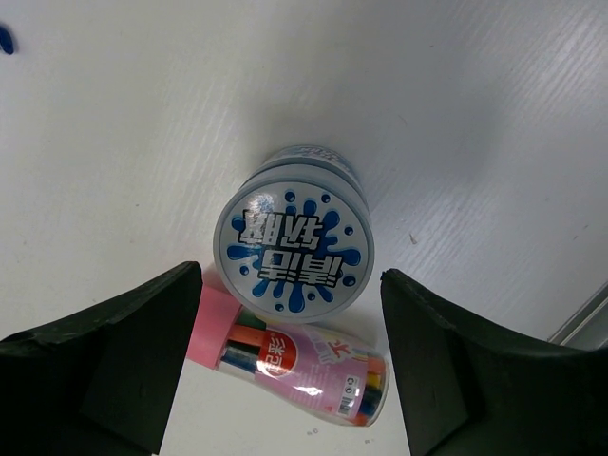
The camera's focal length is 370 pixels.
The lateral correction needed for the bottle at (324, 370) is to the right.
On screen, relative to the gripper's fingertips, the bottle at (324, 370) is lower.
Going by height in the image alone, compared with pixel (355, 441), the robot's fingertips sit higher.
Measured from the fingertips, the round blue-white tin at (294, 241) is 1.5 centimeters away.
